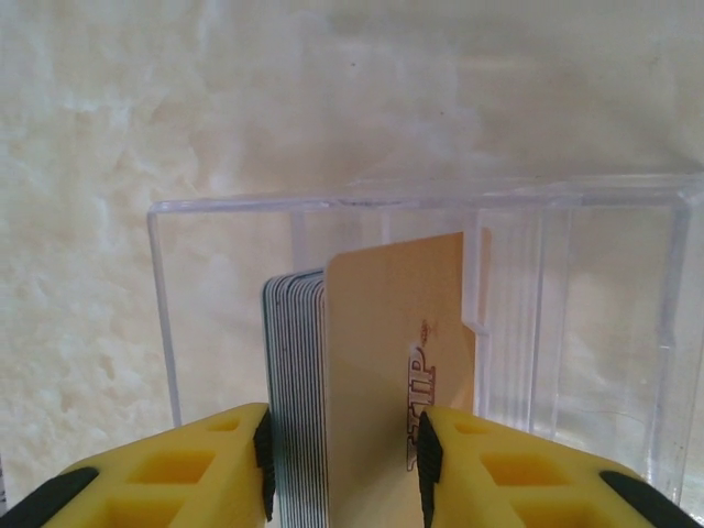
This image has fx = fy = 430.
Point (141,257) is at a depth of 0.188 m.
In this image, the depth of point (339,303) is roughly 0.078 m.
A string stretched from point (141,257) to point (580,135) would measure 0.171 m.
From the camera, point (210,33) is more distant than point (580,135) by 0.039 m.
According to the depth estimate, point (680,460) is 0.117 m from the camera.
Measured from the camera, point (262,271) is 0.162 m away.
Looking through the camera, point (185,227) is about 0.174 m away.
